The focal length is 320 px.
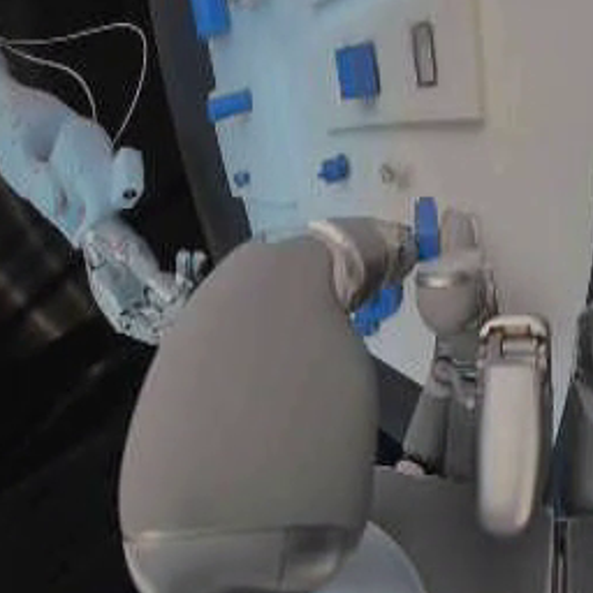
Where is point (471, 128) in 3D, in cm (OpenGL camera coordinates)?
(7.5, 6.2, -11.7)

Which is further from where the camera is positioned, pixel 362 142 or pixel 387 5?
pixel 362 142

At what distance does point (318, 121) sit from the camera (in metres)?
0.210

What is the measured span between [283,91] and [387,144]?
0.106 m

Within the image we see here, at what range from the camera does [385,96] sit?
0.146 meters

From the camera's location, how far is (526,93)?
88mm

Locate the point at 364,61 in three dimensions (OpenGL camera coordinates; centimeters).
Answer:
(2.9, 9.5, -13.8)

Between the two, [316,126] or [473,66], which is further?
[316,126]

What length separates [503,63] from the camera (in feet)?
0.300

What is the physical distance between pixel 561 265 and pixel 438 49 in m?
0.095

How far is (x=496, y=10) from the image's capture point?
0.084m

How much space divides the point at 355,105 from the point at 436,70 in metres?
0.060

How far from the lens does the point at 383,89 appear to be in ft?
0.475

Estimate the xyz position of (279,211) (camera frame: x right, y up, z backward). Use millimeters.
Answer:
(-19, 71, -329)

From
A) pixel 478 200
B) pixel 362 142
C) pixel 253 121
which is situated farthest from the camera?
pixel 253 121

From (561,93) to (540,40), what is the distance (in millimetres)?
18

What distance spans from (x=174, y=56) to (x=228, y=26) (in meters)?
0.285

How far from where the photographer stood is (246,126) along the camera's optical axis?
308 mm

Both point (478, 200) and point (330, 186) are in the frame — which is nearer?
point (478, 200)

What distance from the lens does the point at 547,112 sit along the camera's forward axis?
0.084 meters

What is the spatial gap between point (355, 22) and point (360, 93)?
0.036 metres

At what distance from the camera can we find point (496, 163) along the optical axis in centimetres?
11.3

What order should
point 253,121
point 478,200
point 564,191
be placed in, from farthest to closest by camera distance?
point 253,121
point 478,200
point 564,191
